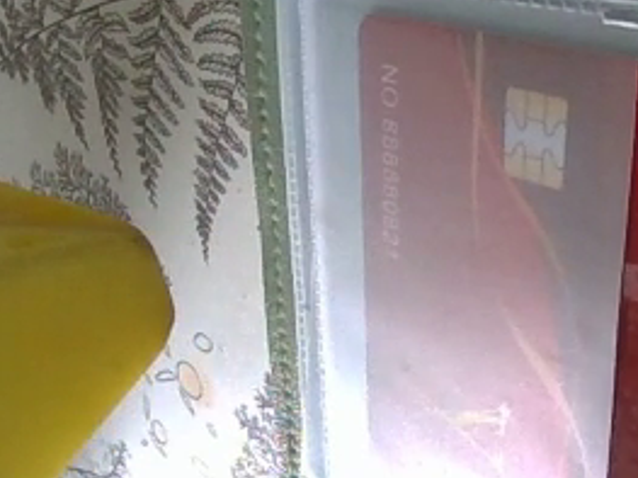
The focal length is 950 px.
1. what's the gap in depth from the surface at (x=282, y=103) to the surface at (x=272, y=146)
A) 2.2 centimetres B) 10.5 centimetres C) 1.0 centimetres D) 4.8 centimetres
A
2. Between the surface at (x=549, y=141) and the surface at (x=61, y=49), which is nearer the lens?
A) the surface at (x=61, y=49) B) the surface at (x=549, y=141)
B
3. What depth does the camera see the surface at (x=319, y=98) at?
A) 13.0 centimetres B) 21.4 centimetres
A
4. Who is nearer to the camera, the surface at (x=297, y=88) or the surface at (x=619, y=268)?
A) the surface at (x=619, y=268) B) the surface at (x=297, y=88)
A
5. Give the 3D distance separating the surface at (x=61, y=49) and the surface at (x=549, y=141).
A) 9.1 centimetres B) 6.1 centimetres C) 13.8 centimetres D) 4.0 centimetres
C
